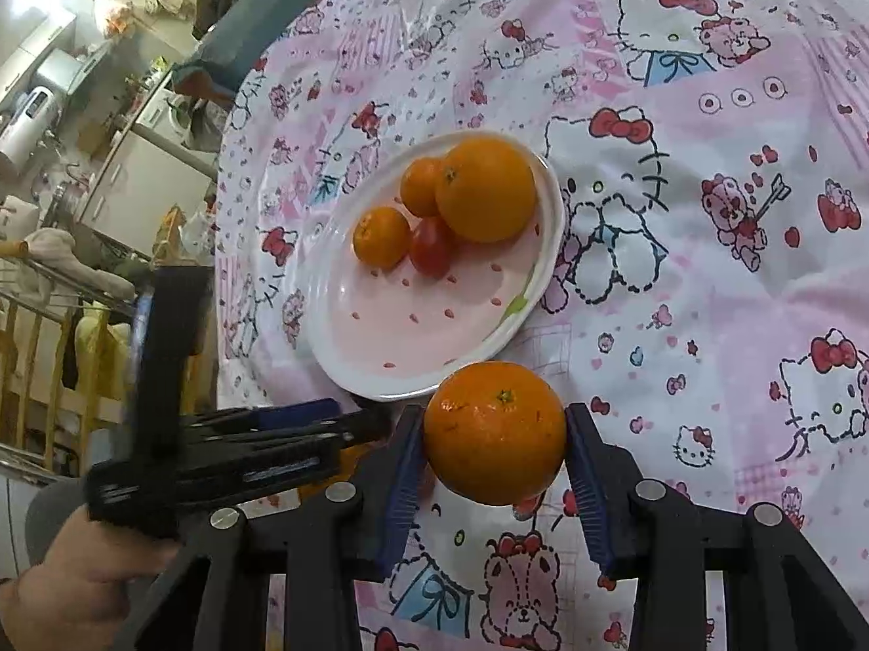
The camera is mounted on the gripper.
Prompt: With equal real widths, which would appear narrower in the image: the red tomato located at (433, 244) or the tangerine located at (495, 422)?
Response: the red tomato

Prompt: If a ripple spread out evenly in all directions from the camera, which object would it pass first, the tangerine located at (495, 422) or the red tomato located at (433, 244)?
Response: the tangerine

